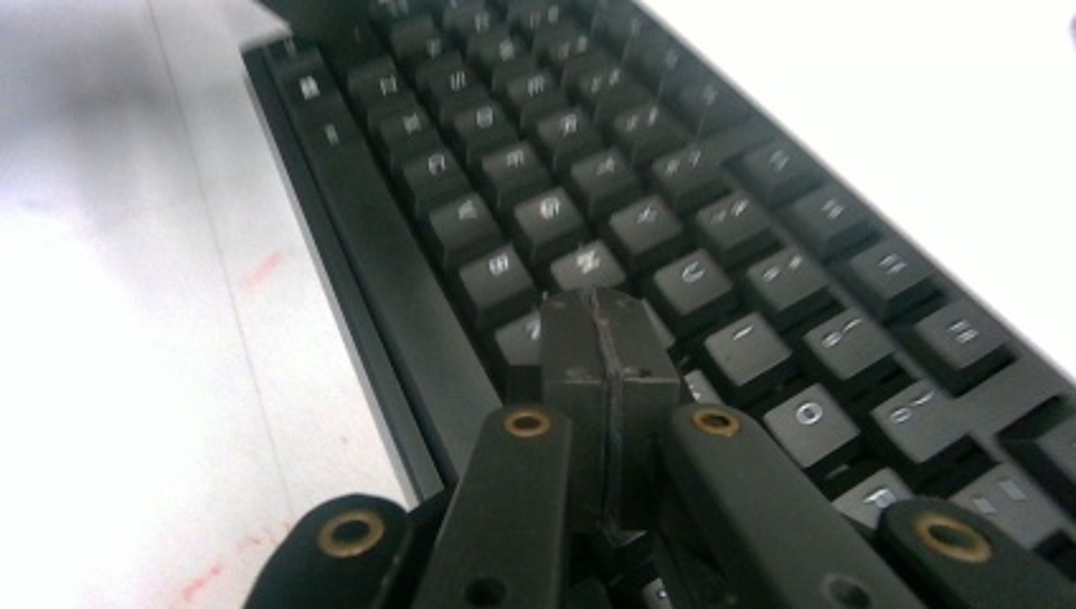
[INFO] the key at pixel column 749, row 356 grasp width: 1.6 centimeters
